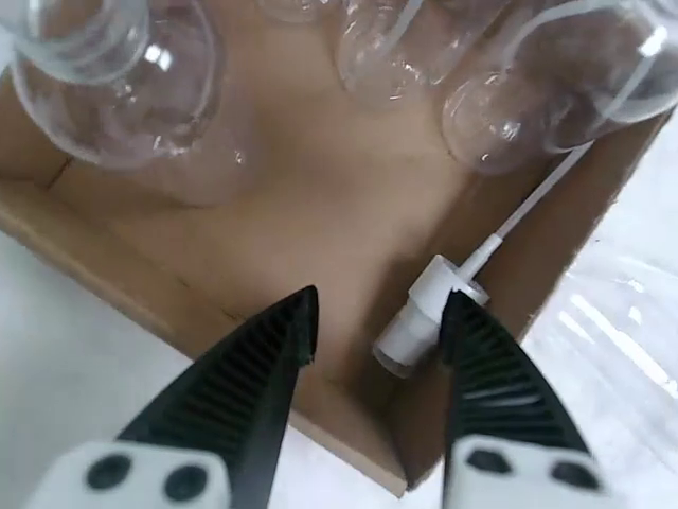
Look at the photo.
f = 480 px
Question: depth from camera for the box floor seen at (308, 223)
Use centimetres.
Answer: 20.0 centimetres.

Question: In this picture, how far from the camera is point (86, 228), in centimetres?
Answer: Roughly 17.7 centimetres.

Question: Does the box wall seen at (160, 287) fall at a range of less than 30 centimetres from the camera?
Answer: Yes.

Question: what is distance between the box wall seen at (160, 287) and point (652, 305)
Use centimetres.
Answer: I'd say 20.0 centimetres.

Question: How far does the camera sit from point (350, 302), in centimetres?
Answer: I'd say 20.1 centimetres.

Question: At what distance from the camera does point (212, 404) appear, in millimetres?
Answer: Somewhere near 93 millimetres.

